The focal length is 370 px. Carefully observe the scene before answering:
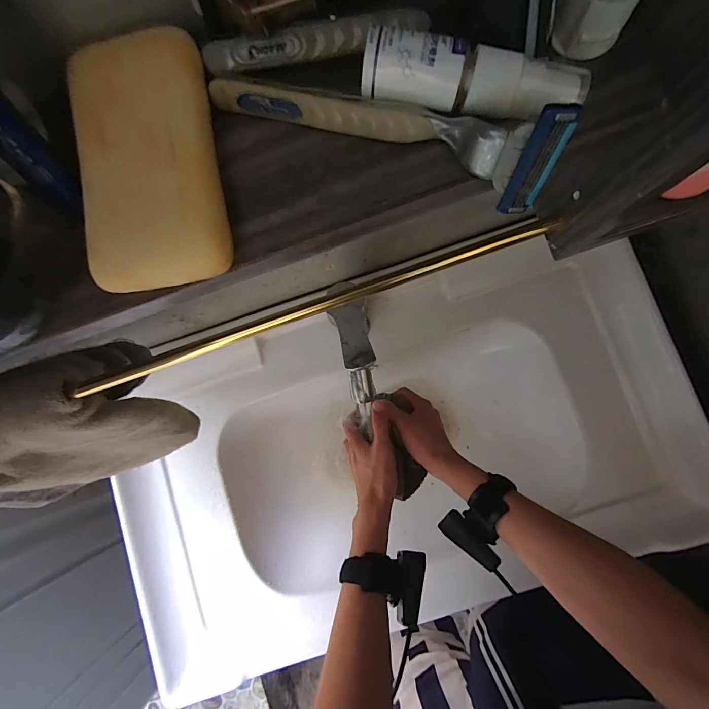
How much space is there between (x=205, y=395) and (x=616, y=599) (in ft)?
1.74

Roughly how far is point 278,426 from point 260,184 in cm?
51.3

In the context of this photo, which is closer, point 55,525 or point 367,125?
point 367,125

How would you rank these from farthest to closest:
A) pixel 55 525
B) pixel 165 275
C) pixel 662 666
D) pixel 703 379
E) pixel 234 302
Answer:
pixel 55 525 > pixel 703 379 > pixel 234 302 > pixel 662 666 > pixel 165 275

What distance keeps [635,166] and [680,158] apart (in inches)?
0.82

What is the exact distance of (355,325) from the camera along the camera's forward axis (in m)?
0.37

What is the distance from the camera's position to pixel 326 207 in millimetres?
147

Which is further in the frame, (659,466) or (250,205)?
(659,466)

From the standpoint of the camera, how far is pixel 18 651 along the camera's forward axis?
56.9cm

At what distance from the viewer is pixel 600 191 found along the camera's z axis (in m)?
0.19

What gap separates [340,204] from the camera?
5.79 inches

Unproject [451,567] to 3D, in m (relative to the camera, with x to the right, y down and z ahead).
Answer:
(0.149, 0.327, 0.571)

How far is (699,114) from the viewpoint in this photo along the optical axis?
0.435 ft

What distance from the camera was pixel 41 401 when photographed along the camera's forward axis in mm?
231

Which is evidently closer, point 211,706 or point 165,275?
point 165,275

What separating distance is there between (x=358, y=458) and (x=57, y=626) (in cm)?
62.0

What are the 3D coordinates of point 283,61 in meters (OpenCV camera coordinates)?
(-0.028, -0.115, 0.146)

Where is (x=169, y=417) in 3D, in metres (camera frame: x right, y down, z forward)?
(-0.183, 0.063, 0.369)

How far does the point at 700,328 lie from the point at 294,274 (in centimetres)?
57.1

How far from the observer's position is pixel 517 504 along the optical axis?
38.0cm

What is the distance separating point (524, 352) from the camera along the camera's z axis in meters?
0.58

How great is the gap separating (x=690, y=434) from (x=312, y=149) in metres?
0.61

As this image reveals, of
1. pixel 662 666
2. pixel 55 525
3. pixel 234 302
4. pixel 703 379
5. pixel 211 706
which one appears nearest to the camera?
pixel 662 666
